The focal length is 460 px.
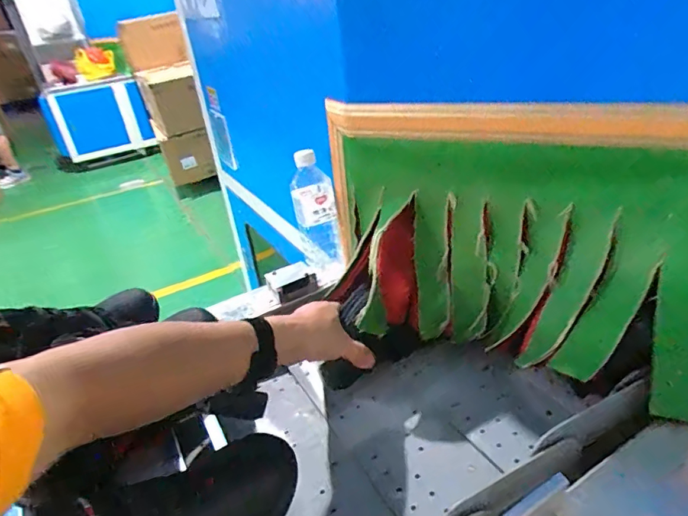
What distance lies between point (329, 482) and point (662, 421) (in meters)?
0.367

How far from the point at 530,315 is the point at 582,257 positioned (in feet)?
0.313

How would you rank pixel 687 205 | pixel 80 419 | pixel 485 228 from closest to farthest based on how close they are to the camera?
pixel 80 419 < pixel 687 205 < pixel 485 228

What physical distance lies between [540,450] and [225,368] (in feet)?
1.053

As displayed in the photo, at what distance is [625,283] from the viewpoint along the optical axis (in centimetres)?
51.7

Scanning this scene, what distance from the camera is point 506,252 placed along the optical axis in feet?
2.044

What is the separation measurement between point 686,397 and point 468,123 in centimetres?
39.0

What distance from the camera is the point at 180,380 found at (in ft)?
1.333

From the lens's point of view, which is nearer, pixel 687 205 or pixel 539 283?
pixel 687 205

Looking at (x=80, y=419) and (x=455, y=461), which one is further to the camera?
(x=455, y=461)

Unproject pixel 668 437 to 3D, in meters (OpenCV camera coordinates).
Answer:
(0.337, 0.186, 0.474)

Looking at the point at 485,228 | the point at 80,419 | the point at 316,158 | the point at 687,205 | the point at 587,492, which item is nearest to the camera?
the point at 80,419

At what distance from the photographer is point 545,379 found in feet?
1.852

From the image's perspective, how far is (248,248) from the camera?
151.0 cm

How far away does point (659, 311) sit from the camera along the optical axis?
497 millimetres

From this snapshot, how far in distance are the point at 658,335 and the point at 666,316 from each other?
0.90 inches

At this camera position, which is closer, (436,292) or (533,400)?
(533,400)

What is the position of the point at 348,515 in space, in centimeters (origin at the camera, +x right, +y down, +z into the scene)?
(0.4, 27.6, 49.0)

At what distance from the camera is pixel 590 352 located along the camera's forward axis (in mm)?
505

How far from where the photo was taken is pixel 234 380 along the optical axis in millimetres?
456

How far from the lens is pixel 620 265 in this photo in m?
0.525

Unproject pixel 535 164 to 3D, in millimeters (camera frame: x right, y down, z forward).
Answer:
(239, -117, 571)
